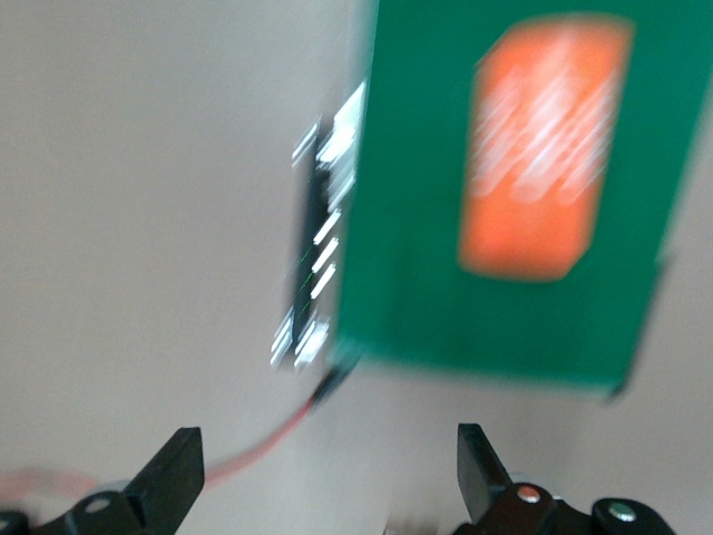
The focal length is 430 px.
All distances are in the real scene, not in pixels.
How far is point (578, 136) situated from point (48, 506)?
1.513 feet

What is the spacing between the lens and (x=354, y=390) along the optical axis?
0.30 meters

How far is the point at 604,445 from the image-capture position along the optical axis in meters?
0.30

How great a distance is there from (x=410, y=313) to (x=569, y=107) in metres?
0.12

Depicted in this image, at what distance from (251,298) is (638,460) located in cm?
29.5

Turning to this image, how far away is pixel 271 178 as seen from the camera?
26.9cm

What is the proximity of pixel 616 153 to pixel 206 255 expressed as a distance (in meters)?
0.24

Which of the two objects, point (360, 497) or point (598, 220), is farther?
point (360, 497)

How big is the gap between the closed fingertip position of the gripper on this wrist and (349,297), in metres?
0.07

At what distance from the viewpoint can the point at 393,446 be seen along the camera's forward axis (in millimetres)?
314

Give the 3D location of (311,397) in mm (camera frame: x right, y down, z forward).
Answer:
(-35, 89, 307)

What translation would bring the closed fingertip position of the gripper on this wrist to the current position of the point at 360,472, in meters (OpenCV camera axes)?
(0.011, 0.087, 0.157)

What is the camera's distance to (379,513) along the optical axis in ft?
1.08

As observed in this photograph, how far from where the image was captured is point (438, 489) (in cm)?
32.1

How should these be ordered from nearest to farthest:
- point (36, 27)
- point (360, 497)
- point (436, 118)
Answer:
point (436, 118)
point (36, 27)
point (360, 497)

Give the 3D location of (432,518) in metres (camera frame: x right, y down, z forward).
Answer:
(0.056, 0.189, 0.328)

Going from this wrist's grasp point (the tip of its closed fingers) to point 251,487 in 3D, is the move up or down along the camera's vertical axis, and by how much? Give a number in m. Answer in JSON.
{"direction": "down", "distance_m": 0.105}

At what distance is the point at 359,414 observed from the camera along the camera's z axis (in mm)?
309

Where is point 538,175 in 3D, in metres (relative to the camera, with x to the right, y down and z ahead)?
(0.080, -0.043, 0.192)

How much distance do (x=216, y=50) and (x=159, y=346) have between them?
0.652ft

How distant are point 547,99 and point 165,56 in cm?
21.5

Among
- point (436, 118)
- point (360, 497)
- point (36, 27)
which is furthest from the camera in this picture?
point (360, 497)

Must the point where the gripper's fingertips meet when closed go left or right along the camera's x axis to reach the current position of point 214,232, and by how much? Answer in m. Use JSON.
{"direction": "left", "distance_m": 0.084}

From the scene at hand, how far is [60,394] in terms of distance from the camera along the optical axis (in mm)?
321

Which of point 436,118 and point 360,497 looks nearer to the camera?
point 436,118

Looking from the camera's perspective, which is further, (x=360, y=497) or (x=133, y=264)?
(x=360, y=497)

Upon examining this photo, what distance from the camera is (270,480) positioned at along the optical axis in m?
0.33
